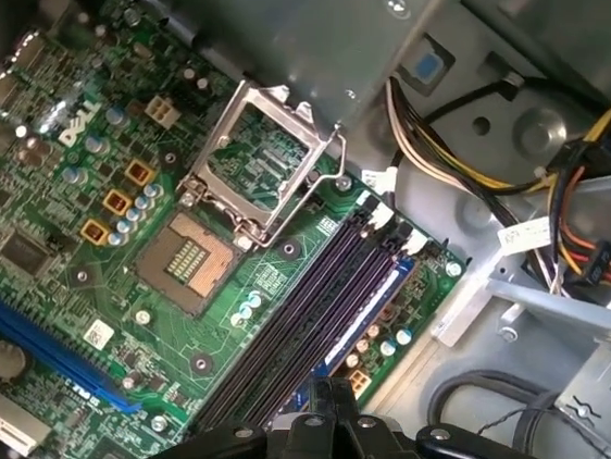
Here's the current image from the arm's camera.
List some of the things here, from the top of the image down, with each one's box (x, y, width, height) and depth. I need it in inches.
- black cable bundle: [424, 76, 186, 48]; 8.8 in
- black cable bundle: [548, 146, 37, 119]; 6.9 in
- black cable bundle: [384, 149, 20, 61]; 8.4 in
- black cable bundle: [427, 370, 132, 85]; 8.8 in

